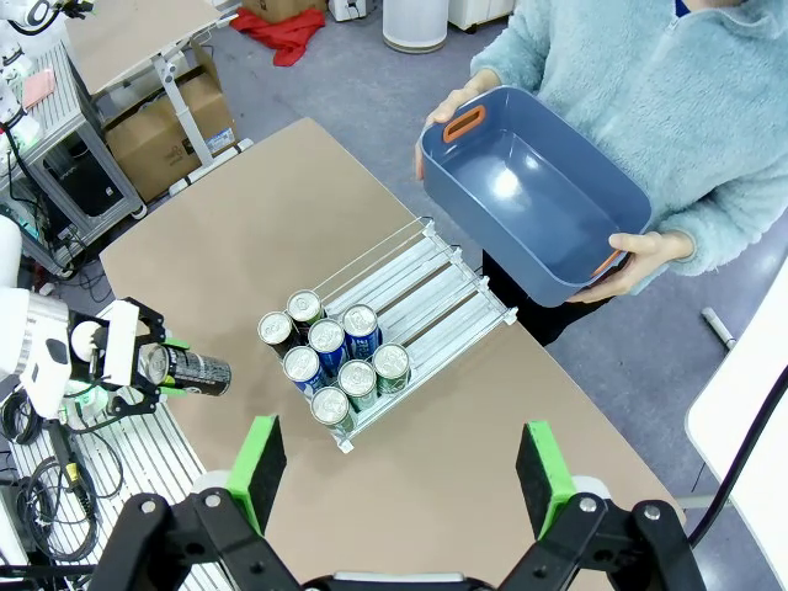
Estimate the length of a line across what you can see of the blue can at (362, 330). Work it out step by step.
Actual size ≈ 4.5 cm
Edge pixels: (347, 335), (378, 327)
Size in pixels = √((378 − 347)² + (335 − 327)²) = 32 px
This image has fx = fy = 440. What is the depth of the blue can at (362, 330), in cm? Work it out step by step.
Distance = focal length × actual size ÷ size in pixels = 440 × 4.5 ÷ 32 = 61.9 cm
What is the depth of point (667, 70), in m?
0.411
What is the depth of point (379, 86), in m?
2.238
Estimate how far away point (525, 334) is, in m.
0.767
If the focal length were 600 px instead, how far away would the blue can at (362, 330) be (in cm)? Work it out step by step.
Distance = focal length × actual size ÷ size in pixels = 600 × 4.5 ÷ 32 = 84.4 cm
